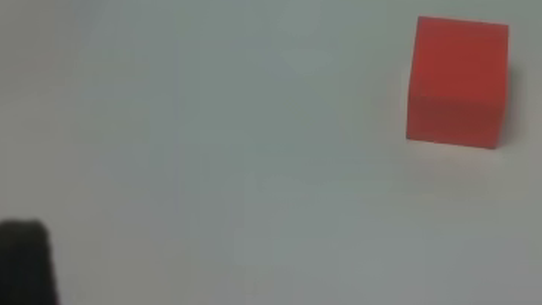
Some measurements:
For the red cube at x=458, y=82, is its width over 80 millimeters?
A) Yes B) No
B) No
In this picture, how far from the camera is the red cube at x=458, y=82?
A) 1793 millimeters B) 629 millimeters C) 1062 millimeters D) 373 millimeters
D) 373 millimeters
